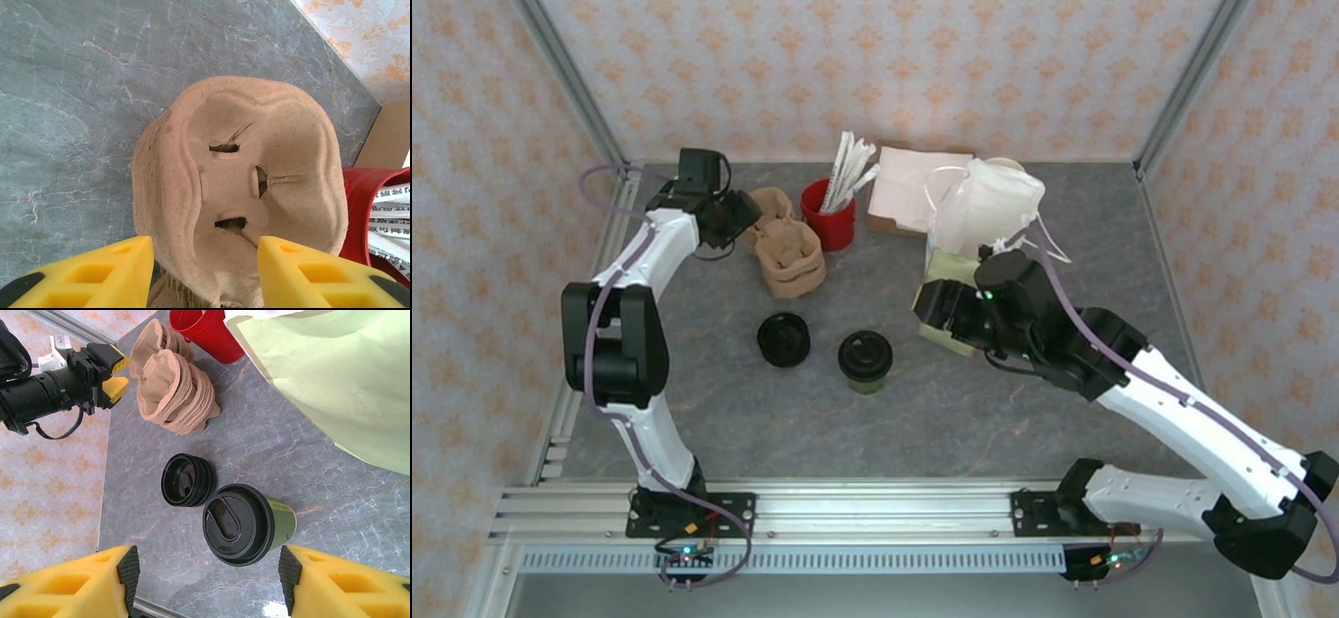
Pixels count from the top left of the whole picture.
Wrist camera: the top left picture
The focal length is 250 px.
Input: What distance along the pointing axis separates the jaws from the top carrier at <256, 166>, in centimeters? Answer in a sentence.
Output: The axial distance from the jaws to the top carrier at <256, 166> is 8.5 centimeters.
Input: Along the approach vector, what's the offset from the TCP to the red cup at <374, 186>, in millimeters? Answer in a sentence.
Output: Moving straight along its axis, the tool tip reaches the level of the red cup at <374, 186> after 68 millimeters.
